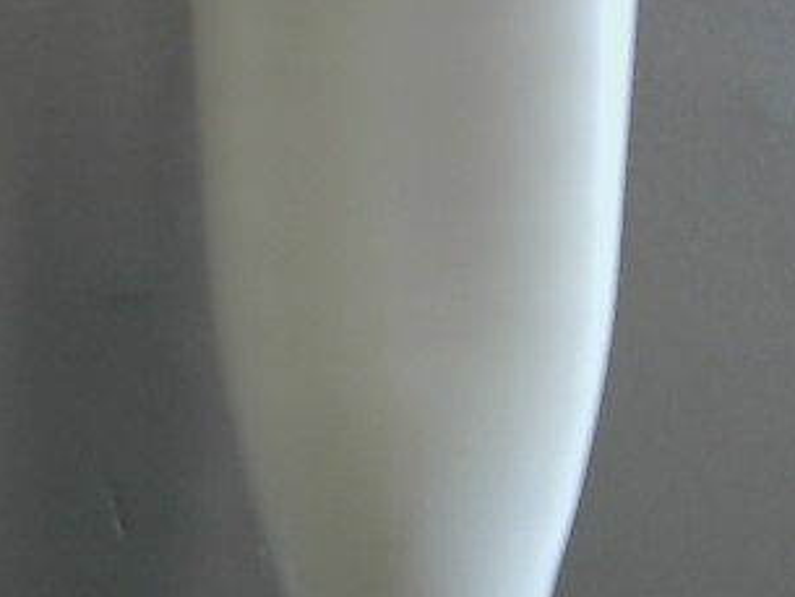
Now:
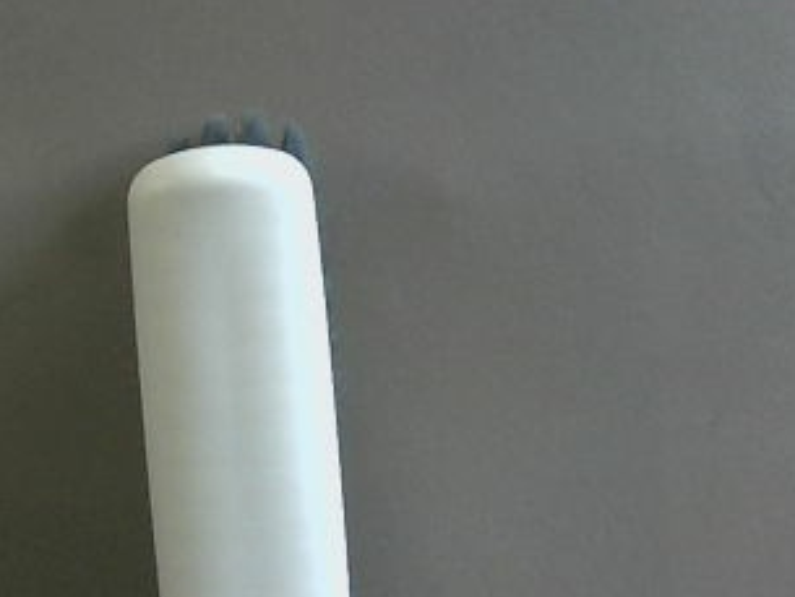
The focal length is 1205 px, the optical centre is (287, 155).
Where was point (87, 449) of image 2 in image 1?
hidden
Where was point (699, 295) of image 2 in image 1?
out of view
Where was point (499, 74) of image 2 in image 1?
out of view
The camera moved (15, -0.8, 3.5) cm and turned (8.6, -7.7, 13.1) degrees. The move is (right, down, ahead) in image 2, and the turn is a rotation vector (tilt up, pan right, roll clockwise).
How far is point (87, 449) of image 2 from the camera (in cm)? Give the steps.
Match in image 1: hidden, so can't triangulate
Estimated depth ≈ 30.9 cm
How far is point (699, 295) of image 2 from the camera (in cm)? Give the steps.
Match in image 1: out of view, so can't triangulate
Estimated depth ≈ 30.0 cm
